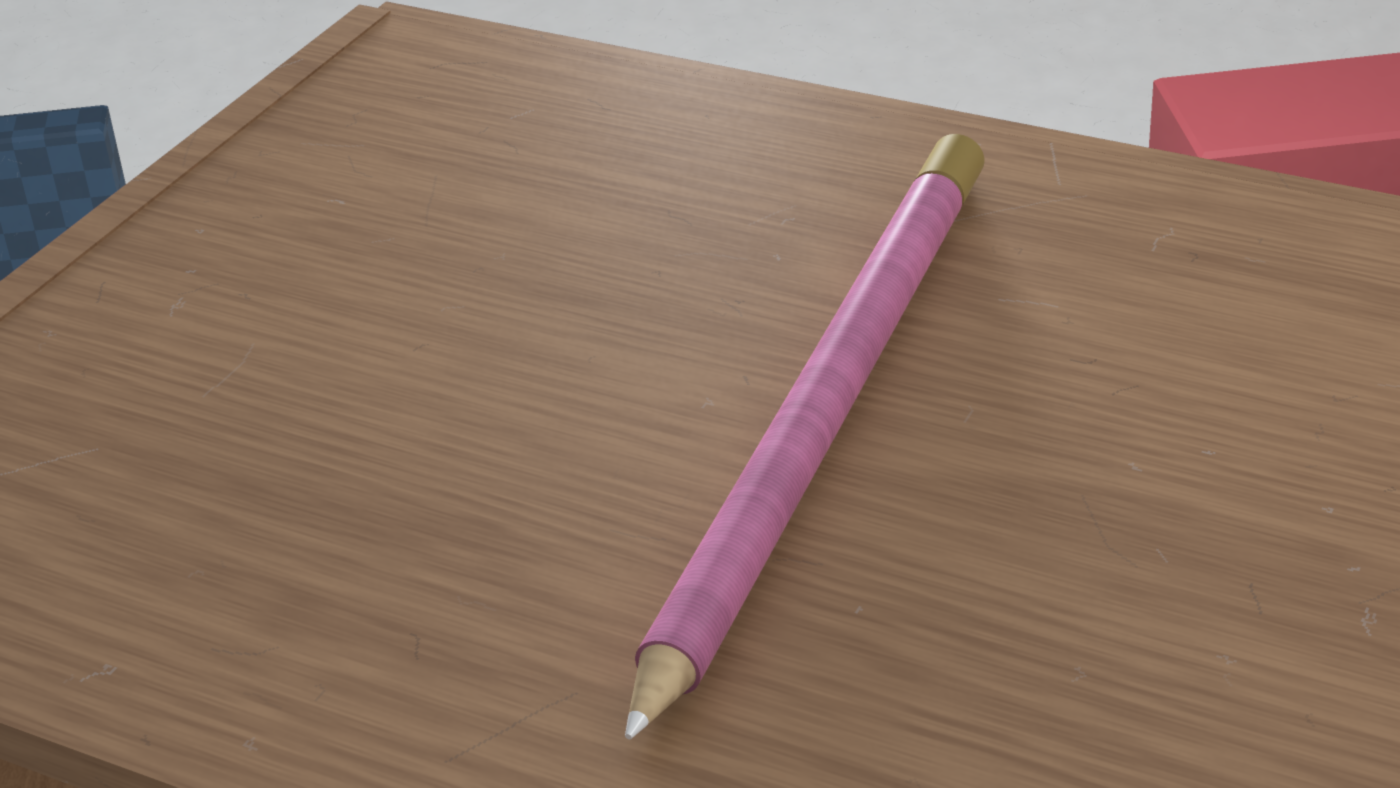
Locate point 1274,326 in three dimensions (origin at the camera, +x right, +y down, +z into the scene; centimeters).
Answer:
(7.8, -0.9, 31.5)

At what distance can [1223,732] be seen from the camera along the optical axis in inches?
9.99

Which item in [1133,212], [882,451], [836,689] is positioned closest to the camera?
[836,689]

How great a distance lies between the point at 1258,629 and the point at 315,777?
0.353ft

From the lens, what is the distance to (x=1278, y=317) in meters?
0.317

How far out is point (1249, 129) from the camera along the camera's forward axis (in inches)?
66.44

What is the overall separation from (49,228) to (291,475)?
2.339 metres

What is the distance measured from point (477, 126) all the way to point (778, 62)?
3.017m

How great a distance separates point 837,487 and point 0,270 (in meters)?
2.404

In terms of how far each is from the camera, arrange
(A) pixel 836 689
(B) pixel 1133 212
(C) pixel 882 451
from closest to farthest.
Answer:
1. (A) pixel 836 689
2. (C) pixel 882 451
3. (B) pixel 1133 212

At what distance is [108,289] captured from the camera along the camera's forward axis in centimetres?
33.8

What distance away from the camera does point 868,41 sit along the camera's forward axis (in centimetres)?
339.0

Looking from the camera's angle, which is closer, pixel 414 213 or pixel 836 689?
pixel 836 689

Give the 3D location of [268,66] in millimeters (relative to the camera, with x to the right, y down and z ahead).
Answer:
(-633, -481, 3426)

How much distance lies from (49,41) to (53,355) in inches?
132.61

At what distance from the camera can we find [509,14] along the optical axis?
352.1 centimetres

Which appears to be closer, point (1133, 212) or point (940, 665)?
point (940, 665)

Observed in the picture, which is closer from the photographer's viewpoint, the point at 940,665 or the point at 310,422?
the point at 940,665

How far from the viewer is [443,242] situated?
343 mm

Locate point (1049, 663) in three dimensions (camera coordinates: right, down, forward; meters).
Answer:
(0.040, 0.030, 0.264)

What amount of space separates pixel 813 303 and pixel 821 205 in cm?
2.6

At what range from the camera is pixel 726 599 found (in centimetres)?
26.6

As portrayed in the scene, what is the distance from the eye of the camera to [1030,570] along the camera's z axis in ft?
0.909
